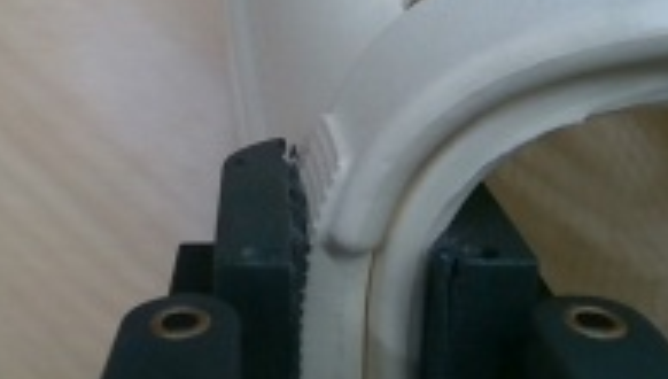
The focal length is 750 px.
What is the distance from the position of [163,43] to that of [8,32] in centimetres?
5.7

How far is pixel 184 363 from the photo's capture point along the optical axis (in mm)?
64

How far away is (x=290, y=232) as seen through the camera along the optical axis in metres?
0.082

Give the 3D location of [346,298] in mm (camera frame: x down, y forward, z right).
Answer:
(12, 84, 1)

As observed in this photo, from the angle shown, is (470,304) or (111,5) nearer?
(470,304)

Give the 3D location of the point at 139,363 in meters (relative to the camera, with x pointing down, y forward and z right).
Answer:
(0.015, 0.064, -0.017)

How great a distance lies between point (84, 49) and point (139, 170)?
0.170 ft

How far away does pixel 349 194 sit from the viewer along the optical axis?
82 mm

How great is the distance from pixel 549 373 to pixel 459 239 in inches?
0.68

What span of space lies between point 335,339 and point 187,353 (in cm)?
2.3

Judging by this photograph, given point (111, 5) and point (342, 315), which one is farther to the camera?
point (111, 5)

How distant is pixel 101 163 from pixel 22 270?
43 mm

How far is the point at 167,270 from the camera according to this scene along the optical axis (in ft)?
0.769

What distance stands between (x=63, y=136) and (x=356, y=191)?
192 millimetres

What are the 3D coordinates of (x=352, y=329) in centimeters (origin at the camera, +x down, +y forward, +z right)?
(1.6, 8.5, 0.2)

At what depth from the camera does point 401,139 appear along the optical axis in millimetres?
80

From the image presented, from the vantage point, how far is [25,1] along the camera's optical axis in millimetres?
264

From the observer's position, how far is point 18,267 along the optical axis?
0.758 feet

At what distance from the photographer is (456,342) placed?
0.258 ft

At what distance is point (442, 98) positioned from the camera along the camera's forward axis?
0.258 feet
